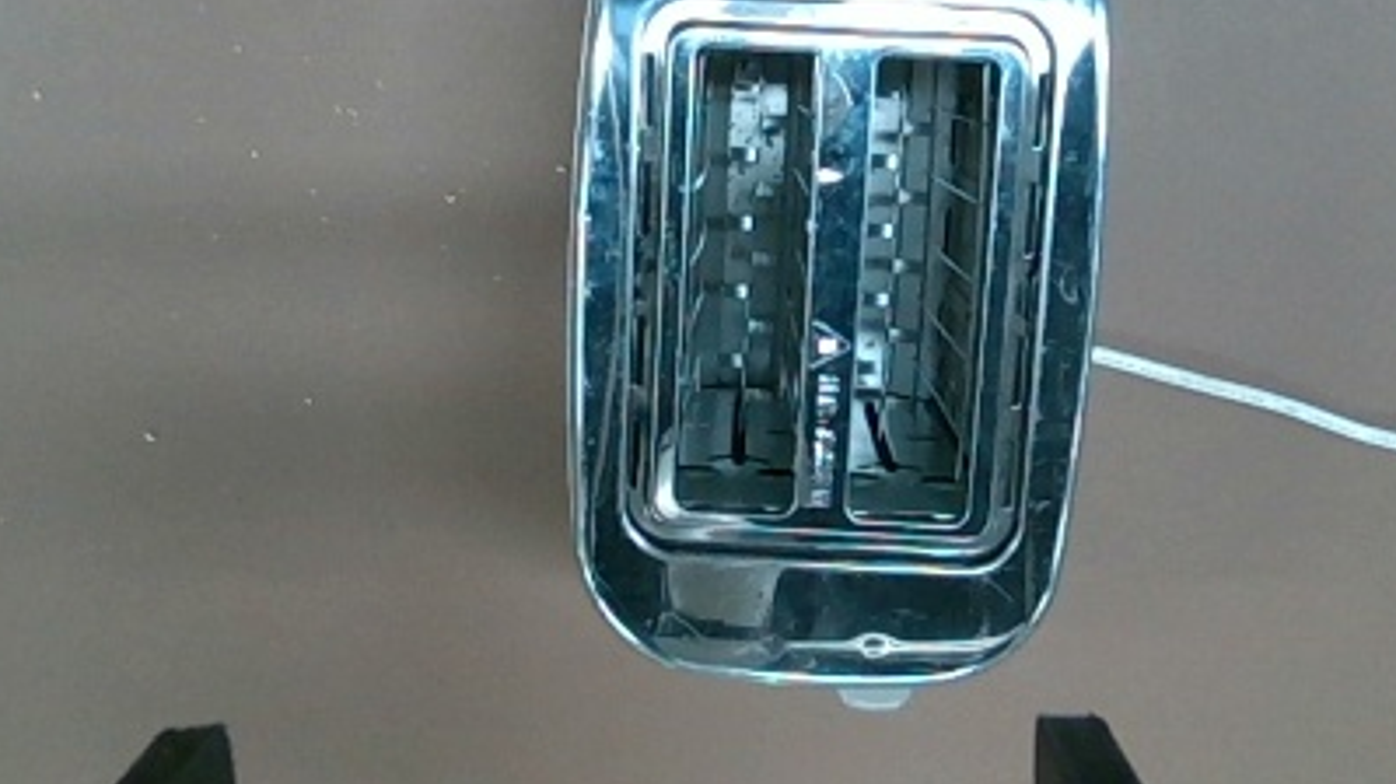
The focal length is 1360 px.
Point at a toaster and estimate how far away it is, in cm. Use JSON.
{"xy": [848, 306], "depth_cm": 40.3}
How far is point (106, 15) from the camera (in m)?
0.568
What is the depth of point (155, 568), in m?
0.602
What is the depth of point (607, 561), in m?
0.413
